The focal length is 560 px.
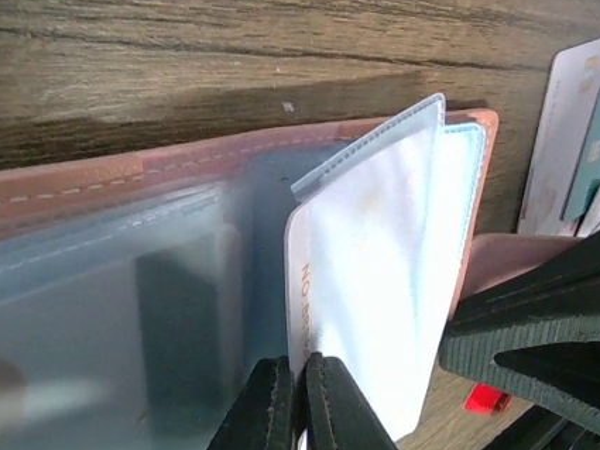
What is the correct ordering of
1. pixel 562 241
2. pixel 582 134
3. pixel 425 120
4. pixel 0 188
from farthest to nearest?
pixel 582 134, pixel 562 241, pixel 425 120, pixel 0 188

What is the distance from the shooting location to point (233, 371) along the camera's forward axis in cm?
10.3

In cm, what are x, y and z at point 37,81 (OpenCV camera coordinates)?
(-3.2, -1.8, 6.6)

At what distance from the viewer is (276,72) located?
0.090 meters

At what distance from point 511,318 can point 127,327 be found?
11.0 centimetres

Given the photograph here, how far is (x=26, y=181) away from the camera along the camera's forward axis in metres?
0.067

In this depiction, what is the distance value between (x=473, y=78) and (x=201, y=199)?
0.080 metres

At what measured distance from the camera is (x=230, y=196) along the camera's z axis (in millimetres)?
88

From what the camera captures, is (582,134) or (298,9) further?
(582,134)

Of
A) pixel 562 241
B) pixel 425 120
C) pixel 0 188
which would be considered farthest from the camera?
pixel 562 241

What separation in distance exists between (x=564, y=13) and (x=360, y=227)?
98 millimetres

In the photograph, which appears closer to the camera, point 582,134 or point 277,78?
point 277,78

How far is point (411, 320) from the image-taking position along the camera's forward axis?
0.454ft

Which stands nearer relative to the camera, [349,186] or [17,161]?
[17,161]

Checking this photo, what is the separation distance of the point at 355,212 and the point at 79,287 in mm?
48

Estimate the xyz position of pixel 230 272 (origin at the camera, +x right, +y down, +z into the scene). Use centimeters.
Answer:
(-1.2, 0.8, 9.4)

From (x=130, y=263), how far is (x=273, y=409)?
0.029 meters

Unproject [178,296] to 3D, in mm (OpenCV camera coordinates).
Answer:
(-19, 11, 88)

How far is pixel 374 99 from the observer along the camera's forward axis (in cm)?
11.0

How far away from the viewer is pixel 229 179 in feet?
0.288

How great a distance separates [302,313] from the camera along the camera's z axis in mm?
93

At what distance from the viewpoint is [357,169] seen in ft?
0.315

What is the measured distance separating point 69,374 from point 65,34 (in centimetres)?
4.6
